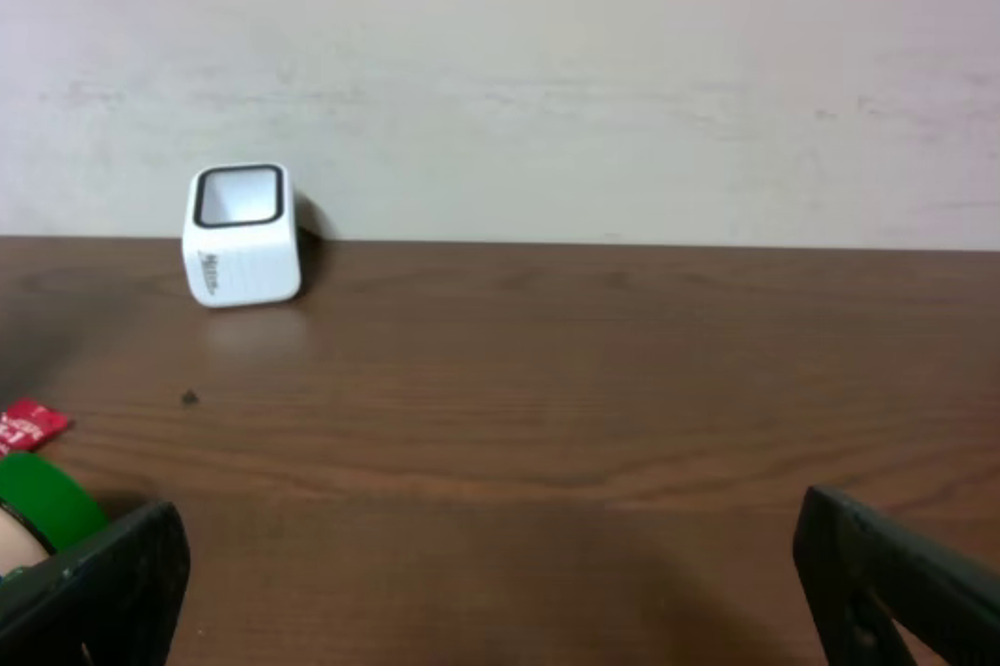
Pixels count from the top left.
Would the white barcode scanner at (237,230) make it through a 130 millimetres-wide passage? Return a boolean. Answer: True
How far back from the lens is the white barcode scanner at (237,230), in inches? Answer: 18.6 inches.
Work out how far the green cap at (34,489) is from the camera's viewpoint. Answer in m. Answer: 0.242 metres.
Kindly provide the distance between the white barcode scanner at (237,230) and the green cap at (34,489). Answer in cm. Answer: 27.0 centimetres.
